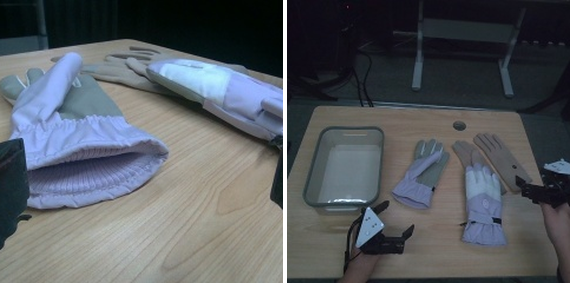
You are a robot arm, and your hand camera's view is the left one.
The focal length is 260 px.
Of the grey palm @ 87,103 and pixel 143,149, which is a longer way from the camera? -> Of the grey palm @ 87,103 and pixel 143,149, the camera is farther from the grey palm @ 87,103.
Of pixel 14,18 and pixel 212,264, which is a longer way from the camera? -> Of pixel 14,18 and pixel 212,264, the camera is farther from pixel 14,18.
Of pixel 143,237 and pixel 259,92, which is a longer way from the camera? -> Of pixel 143,237 and pixel 259,92, the camera is farther from pixel 259,92.
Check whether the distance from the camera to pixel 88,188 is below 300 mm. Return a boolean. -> true
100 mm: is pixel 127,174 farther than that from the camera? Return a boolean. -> true
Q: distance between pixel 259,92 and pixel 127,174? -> Pixel 259,92 and pixel 127,174 are 164 mm apart.
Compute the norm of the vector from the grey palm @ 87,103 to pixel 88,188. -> Between the grey palm @ 87,103 and pixel 88,188, the distance is 102 mm.
